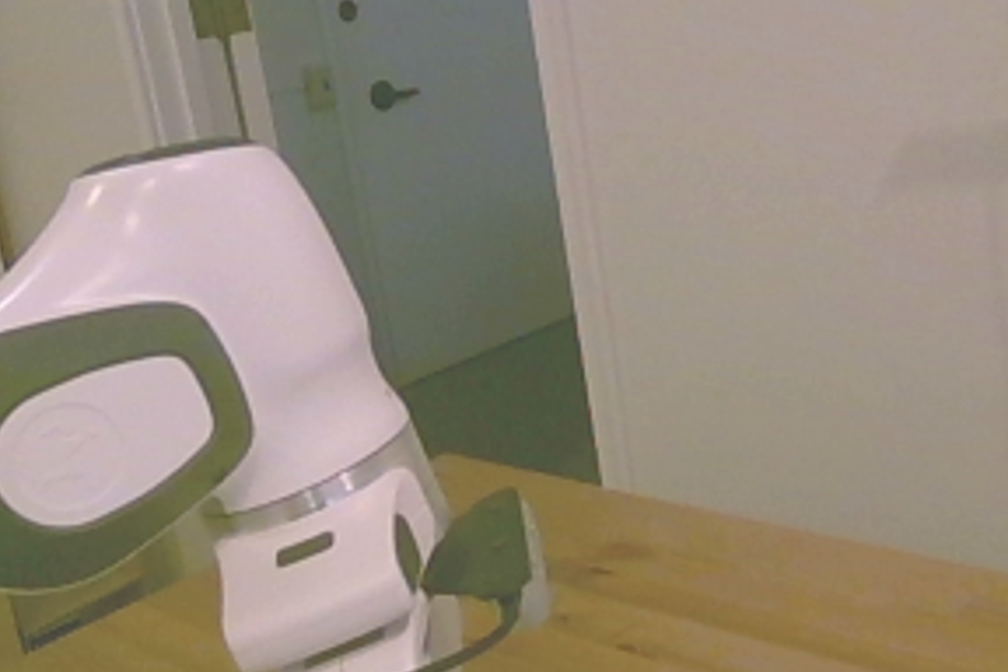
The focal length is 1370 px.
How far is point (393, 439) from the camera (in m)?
0.521
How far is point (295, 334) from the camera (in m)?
0.491
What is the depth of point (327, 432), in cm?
49.9
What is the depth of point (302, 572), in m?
0.475
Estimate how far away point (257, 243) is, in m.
0.485
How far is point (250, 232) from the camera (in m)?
0.485
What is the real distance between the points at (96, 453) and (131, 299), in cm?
5.4
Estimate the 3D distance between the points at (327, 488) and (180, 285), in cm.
9.0
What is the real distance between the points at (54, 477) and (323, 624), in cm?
9.8
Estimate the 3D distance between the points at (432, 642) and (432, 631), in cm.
0.9
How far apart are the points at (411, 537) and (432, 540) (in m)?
0.019
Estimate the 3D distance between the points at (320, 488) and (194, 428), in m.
0.059
